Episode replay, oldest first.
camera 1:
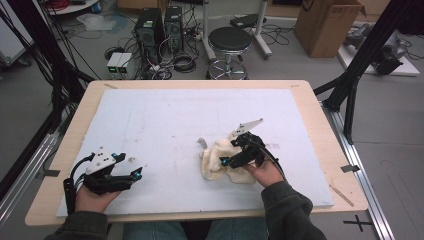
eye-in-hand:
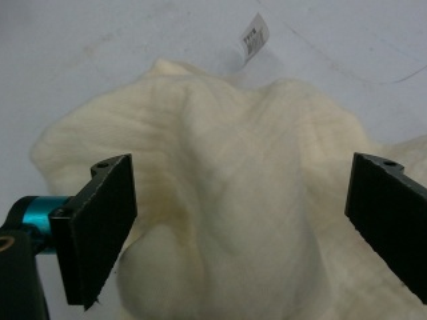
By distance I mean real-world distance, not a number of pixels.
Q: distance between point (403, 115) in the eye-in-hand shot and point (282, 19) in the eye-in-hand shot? Roughly 0.099 metres
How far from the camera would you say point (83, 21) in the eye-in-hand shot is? Roughly 0.217 metres
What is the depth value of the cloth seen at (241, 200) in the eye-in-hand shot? Roughly 0.082 metres
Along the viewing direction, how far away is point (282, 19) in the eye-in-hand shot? Roughly 0.196 metres
